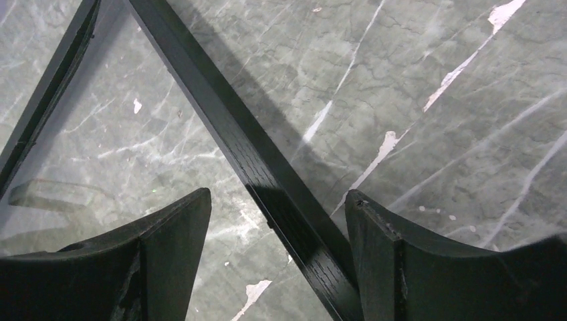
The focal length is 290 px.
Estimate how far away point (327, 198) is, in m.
0.161
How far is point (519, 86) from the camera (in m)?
0.123
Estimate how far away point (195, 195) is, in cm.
13.0
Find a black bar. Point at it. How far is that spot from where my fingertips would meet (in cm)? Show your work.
Where the fingertips would meet: pixel (277, 195), depth ≈ 14.9 cm
Black bar: pixel (311, 237), depth ≈ 14.8 cm
Forward = object depth − fingertip depth = 14.8 − 14.9 = -0.1 cm
Right of the fingertips ≈ 1.8 cm
Down from the fingertips ≈ 2.1 cm
Straight-line distance = √(forward² + right² + down²) = √((-0.1)² + 1.8² + 2.1²) = 2.8 cm
